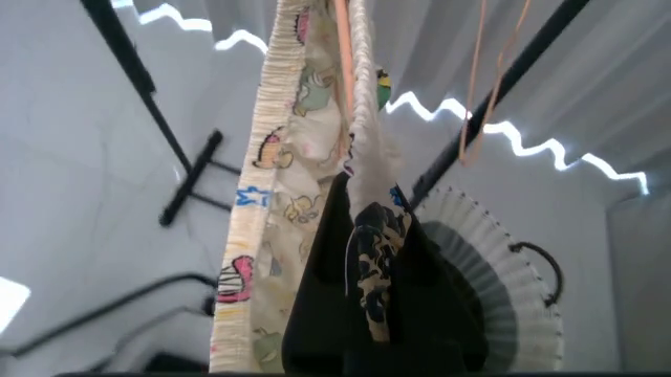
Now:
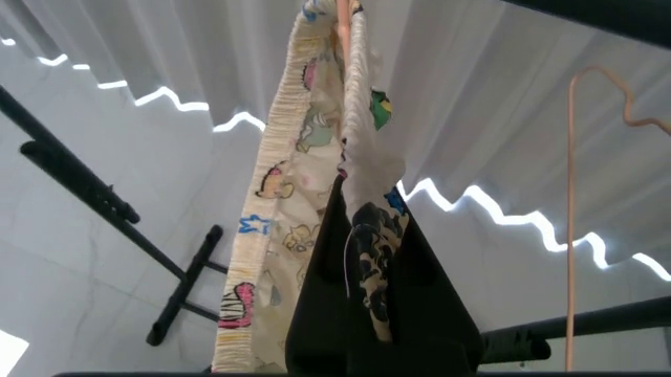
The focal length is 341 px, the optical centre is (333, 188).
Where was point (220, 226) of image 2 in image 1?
[221, 133]
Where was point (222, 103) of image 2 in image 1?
[222, 19]
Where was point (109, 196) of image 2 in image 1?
[134, 55]
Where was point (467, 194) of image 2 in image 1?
[445, 106]
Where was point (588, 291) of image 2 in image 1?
[547, 190]
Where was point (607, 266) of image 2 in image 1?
[565, 167]
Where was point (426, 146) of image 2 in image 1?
[408, 54]
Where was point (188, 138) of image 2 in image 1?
[187, 53]
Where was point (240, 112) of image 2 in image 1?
[239, 29]
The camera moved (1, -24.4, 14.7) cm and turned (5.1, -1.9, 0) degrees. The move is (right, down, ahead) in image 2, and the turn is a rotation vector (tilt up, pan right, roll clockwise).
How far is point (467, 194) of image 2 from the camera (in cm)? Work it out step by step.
Same point in image 1: (445, 106)
Lens distortion: small
With the camera's turn undone = (445, 106) rotated by (-5.1, 1.9, 0) degrees = (456, 137)
Disparity in y = 137 − 194 = -57 px
Pixels from centre = 137 − 188 = -51 px
Depth = (focal length × move down − pixels from centre × move ahead) ÷ disparity = (341 × (-24.4) − (-51) × 14.7) ÷ (-57) = (-8320.4 − (-749.7)) ÷ (-57) = -7570.7 ÷ (-57) = 132.8 cm
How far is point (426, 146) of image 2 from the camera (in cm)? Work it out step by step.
Same point in image 1: (408, 54)
Lens distortion: small
With the camera's turn undone = (408, 54) rotated by (-5.1, 1.9, 0) degrees = (417, 87)
Disparity in y = 87 − 146 = -59 px
Pixels from centre = 87 − 188 = -101 px
Depth = (focal length × move down − pixels from centre × move ahead) ÷ disparity = (341 × (-24.4) − (-101) × 14.7) ÷ (-59) = (-8320.4 − (-1484.7)) ÷ (-59) = -6835.7 ÷ (-59) = 115.9 cm
